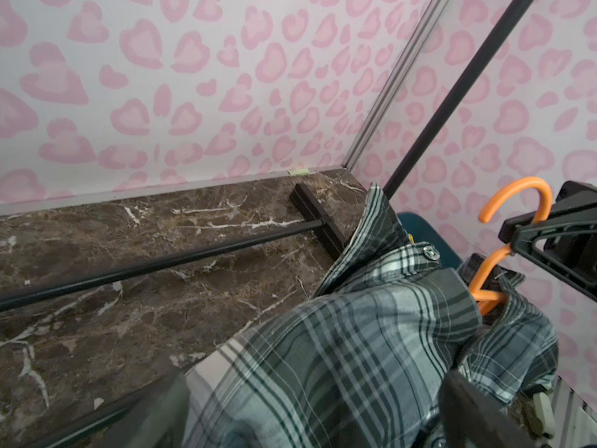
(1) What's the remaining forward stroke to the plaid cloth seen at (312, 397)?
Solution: 5.3 cm
